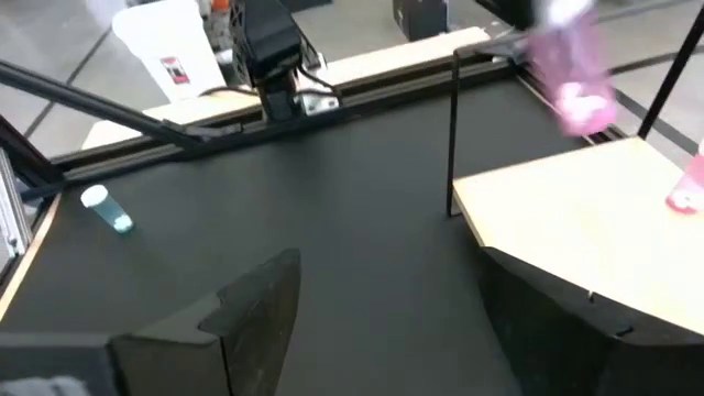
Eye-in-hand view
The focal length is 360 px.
Q: If I draw an arrow from the white cap at 94,196 to the gripper, does it point left or right?
A: right
Q: Scanning the photo from left to right, which object comes up first: the pink bottle at 568,65 or the white cap at 94,196?
A: the white cap
Q: To keep clear of the pink bottle at 568,65, which way should the gripper head, right or left, from the camera's view?
A: left
